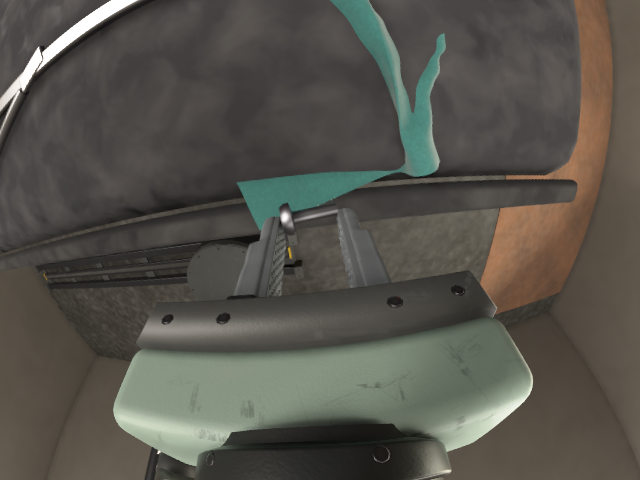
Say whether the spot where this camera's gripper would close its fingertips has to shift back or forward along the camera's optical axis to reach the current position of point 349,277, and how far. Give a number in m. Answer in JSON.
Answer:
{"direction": "back", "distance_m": 0.048}

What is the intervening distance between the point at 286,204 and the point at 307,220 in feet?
0.052

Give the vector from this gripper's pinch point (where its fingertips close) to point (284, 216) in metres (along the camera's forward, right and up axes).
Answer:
(-0.018, -0.014, 0.005)

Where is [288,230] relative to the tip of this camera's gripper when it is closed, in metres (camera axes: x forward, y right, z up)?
(-0.016, -0.012, -0.003)

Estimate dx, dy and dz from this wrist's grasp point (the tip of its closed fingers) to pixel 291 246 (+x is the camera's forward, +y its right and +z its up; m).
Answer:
(1.045, -0.127, -0.039)

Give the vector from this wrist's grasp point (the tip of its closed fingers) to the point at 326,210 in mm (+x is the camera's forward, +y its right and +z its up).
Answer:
(-10, 10, 9)

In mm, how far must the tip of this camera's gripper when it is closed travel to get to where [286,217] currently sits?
23

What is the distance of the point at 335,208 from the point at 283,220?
3.2 centimetres

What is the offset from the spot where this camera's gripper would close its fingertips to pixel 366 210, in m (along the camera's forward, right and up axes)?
(0.047, 0.044, 0.016)

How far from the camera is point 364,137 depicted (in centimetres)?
17.9

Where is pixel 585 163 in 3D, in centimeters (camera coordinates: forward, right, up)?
(100.0, 173.4, 50.0)

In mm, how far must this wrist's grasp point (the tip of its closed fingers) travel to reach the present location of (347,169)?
66

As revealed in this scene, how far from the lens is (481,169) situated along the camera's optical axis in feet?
0.693

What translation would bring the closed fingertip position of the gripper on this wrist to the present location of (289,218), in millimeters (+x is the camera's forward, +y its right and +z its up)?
(-18, -11, 3)

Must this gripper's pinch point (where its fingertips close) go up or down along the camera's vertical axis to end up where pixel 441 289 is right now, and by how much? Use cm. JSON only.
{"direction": "down", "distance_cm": 2.4}

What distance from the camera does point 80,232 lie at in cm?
110.4

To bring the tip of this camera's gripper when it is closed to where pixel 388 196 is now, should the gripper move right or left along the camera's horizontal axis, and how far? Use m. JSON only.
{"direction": "right", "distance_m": 0.062}

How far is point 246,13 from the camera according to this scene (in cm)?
12.5

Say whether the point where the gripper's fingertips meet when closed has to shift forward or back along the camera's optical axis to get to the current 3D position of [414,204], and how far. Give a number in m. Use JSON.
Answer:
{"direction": "forward", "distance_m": 0.046}
